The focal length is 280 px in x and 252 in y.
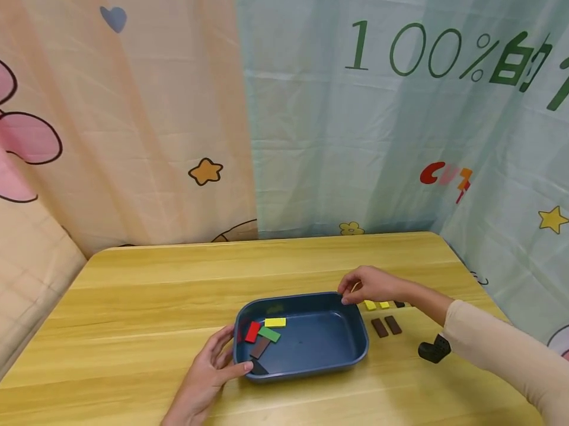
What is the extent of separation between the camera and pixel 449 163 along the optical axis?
0.767 m

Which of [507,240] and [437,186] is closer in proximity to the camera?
[507,240]

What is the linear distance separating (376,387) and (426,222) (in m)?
0.630

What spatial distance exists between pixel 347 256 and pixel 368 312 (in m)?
0.201

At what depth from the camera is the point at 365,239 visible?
83.2 centimetres

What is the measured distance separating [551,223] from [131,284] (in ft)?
3.097

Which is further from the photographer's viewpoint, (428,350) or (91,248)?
(91,248)

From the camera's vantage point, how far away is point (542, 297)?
509 millimetres

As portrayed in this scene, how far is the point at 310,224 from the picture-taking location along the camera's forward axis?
886 mm

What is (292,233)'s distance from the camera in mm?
897

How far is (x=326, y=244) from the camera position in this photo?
81.2 centimetres

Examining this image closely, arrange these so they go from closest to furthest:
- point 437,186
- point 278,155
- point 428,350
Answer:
point 428,350 → point 278,155 → point 437,186

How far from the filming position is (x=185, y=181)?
28.78 inches

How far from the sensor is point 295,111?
25.21 inches

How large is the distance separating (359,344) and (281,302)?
18.8 cm

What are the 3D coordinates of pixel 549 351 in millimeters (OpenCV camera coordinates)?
(314, 185, 287)

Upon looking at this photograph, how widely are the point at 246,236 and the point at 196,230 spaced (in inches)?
5.86

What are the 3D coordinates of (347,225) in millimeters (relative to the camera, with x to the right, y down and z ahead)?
(204, 46, 872)

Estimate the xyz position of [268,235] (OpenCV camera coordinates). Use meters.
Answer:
(-0.049, 0.080, 0.887)

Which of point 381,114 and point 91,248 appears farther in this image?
point 91,248

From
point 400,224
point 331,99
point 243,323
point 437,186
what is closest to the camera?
point 243,323

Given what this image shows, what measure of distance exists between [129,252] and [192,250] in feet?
0.531

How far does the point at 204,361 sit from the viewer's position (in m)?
0.467
